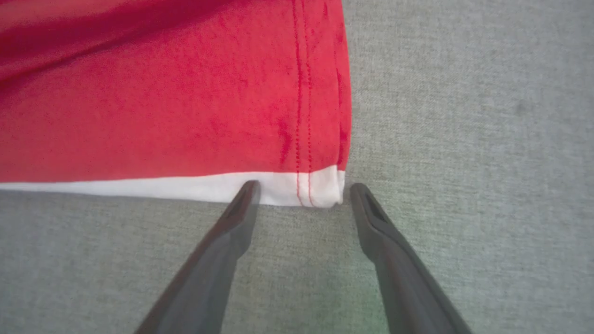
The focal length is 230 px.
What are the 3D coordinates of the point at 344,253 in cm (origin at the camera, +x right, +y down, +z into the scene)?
(2.0, 3.6, 9.6)

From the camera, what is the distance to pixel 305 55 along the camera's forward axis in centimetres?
10.9

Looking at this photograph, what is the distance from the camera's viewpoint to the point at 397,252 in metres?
0.07

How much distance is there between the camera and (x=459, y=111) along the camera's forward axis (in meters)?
0.10

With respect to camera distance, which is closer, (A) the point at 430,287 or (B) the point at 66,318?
(A) the point at 430,287

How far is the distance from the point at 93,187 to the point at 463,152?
0.17 metres

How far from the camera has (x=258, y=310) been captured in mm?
94

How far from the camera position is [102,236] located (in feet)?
0.33

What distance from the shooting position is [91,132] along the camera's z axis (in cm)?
10.9

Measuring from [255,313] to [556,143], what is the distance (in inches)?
6.04

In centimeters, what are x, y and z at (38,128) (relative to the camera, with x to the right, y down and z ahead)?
(-13.1, -1.9, 11.1)

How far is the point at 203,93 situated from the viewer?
0.11 metres

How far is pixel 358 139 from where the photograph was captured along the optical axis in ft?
0.34

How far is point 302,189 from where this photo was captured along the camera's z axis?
0.10 metres

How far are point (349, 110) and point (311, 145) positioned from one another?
0.97 inches

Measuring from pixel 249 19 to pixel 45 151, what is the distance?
12.1cm

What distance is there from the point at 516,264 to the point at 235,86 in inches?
5.64

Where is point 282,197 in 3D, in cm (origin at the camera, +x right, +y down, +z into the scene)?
(-0.6, 1.3, 10.0)

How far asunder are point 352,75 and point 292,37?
0.04 m

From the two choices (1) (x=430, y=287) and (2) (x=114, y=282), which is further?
(2) (x=114, y=282)
